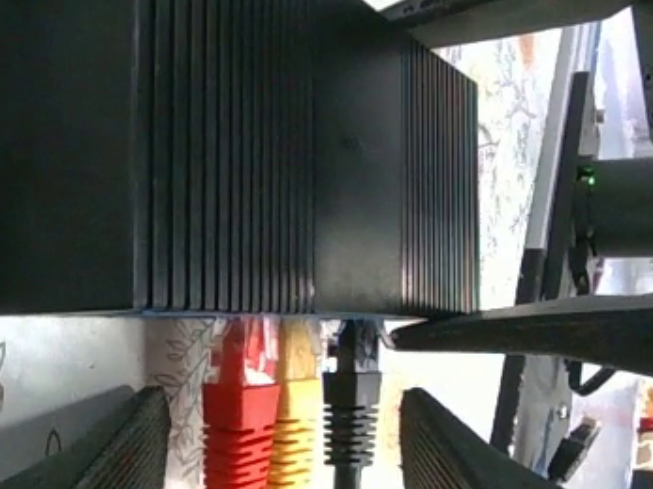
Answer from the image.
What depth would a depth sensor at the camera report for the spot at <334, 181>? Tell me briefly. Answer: It's 15.1 centimetres away.
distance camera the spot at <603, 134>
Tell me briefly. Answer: The camera is 67.2 centimetres from the spot at <603, 134>.
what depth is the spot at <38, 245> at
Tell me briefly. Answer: Looks like 11.1 centimetres.
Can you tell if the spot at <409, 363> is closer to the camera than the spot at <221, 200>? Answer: no
